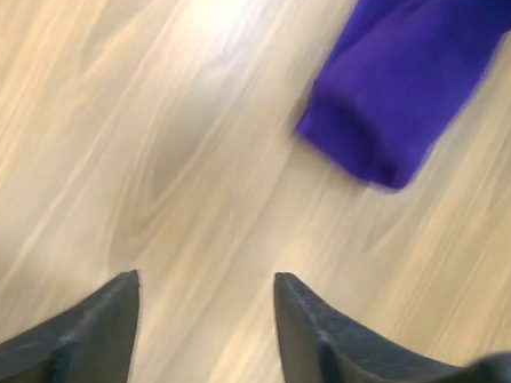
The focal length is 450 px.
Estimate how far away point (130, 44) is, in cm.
27.7
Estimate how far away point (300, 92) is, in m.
0.294
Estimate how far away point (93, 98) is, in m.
0.278
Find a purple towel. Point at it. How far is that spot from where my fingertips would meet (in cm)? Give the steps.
Where the fingertips would meet: pixel (206, 280), depth ≈ 14.9 cm
Purple towel: pixel (415, 48), depth ≈ 25.2 cm
Forward = object depth - fingertip depth = 25.2 - 14.9 = 10.3 cm
Right of the fingertips ≈ 11.5 cm
Down from the fingertips ≈ -12.0 cm
Distance = √(forward² + right² + down²) = √(10.3² + 11.5² + (-12.0)²) = 19.6 cm
